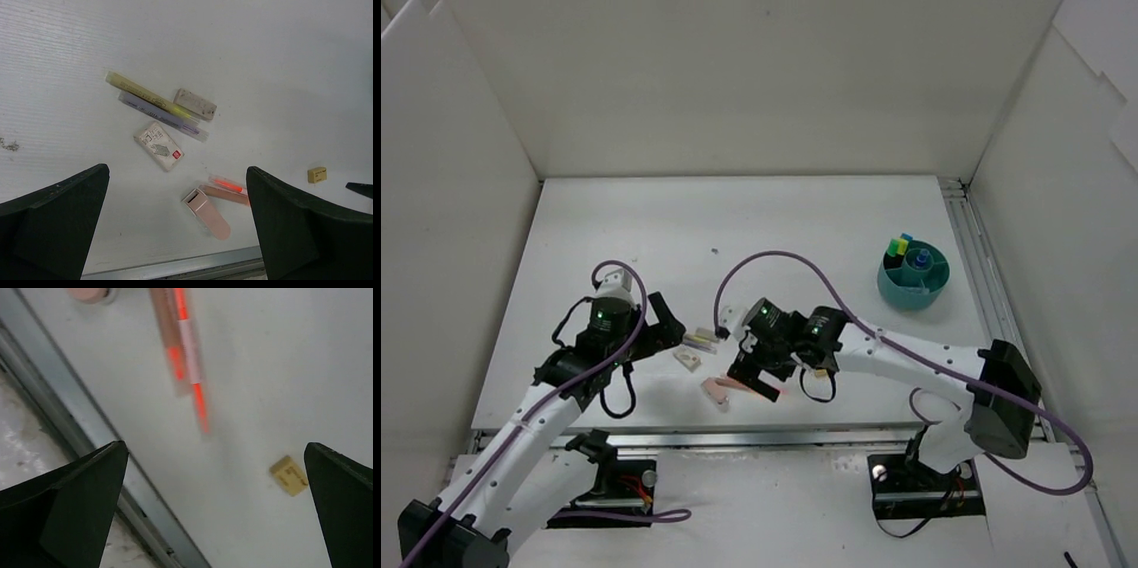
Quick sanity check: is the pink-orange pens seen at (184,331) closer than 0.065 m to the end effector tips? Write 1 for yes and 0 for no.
0
